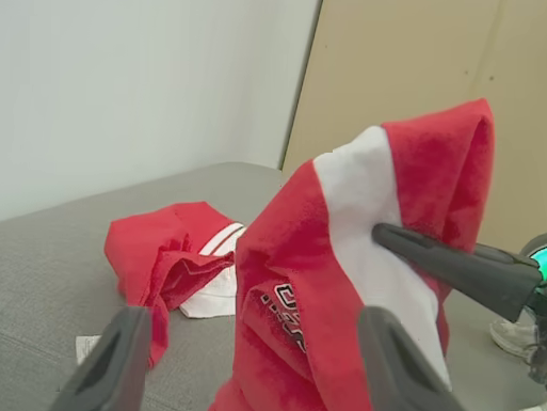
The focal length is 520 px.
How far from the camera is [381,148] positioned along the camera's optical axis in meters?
0.243

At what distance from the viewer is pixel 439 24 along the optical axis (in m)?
1.523

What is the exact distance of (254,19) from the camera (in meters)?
1.250

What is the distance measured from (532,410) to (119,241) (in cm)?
99.8

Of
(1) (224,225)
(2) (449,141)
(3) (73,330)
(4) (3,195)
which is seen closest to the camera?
(2) (449,141)

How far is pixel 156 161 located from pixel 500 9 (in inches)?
41.37

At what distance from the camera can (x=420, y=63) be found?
5.135 feet

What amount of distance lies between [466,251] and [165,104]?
0.849 metres

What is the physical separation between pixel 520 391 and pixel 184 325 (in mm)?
1046

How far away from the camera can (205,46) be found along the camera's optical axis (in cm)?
108.4

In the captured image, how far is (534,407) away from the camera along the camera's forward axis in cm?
107.9

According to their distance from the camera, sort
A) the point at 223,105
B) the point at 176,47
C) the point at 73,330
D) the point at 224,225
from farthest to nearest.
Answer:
1. the point at 223,105
2. the point at 176,47
3. the point at 224,225
4. the point at 73,330

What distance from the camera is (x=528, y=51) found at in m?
1.483

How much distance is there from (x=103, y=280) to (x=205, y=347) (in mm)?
138

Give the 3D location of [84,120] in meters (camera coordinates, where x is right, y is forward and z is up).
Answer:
(-0.293, 0.825, 0.131)

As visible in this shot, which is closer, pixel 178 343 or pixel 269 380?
pixel 269 380

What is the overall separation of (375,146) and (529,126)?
4.911 feet

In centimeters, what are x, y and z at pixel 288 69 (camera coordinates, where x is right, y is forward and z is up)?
(4.7, 157.3, 39.1)

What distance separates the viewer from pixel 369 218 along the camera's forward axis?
255mm

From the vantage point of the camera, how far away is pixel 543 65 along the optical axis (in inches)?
58.48

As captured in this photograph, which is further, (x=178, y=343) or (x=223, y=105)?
(x=223, y=105)

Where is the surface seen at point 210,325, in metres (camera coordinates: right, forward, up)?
(-0.061, 0.506, -0.119)

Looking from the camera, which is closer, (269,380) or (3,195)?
(269,380)
